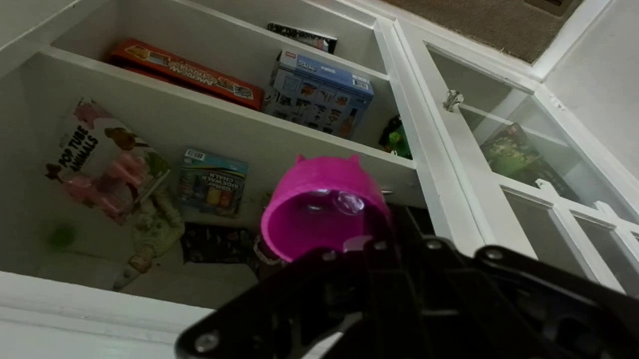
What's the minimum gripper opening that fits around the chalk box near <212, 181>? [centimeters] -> 9.4 cm.
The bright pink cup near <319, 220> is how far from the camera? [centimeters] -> 19.4 cm.
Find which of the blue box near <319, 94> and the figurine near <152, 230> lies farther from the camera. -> The blue box.
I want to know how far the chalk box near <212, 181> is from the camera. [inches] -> 20.9 in.
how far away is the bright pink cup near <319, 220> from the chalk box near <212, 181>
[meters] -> 0.373 m.
